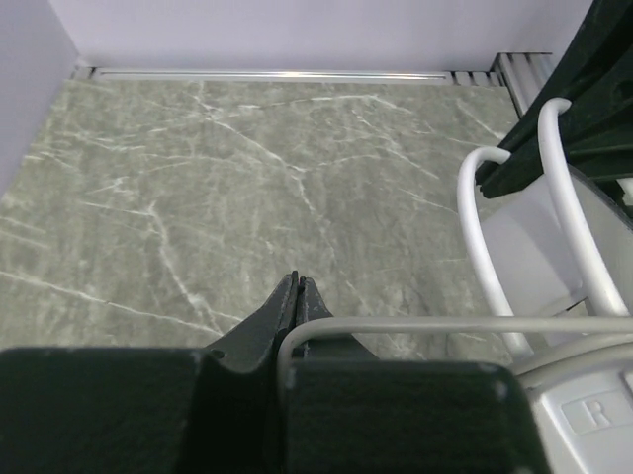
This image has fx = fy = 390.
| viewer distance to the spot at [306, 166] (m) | 0.522 |
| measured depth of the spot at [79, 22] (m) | 0.605 |
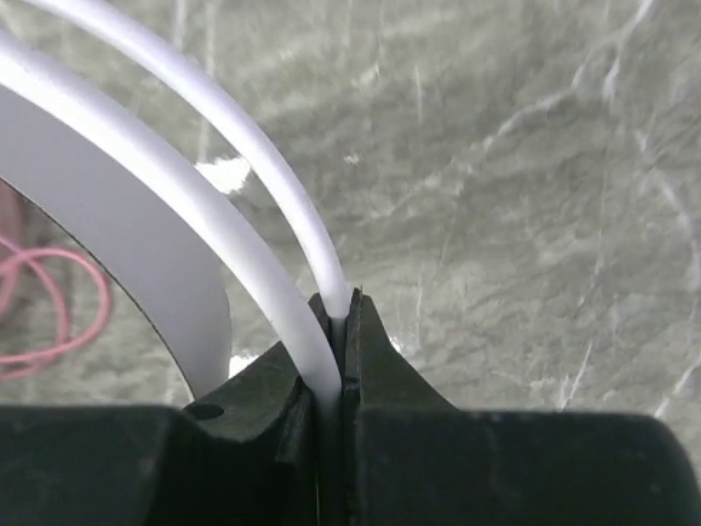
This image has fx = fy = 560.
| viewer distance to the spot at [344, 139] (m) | 0.308 |
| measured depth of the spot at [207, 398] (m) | 0.082 |
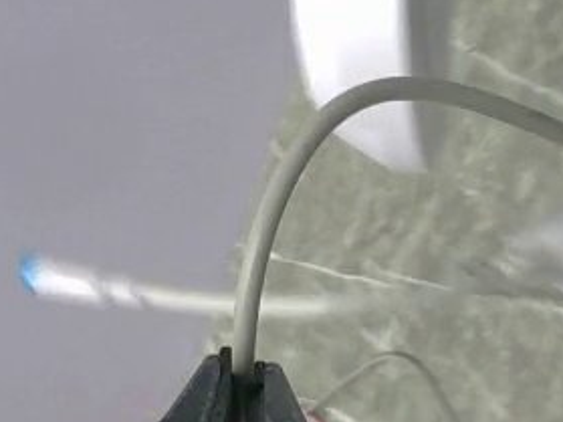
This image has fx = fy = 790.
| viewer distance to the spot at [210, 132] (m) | 0.649 |
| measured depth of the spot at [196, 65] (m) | 0.625 |
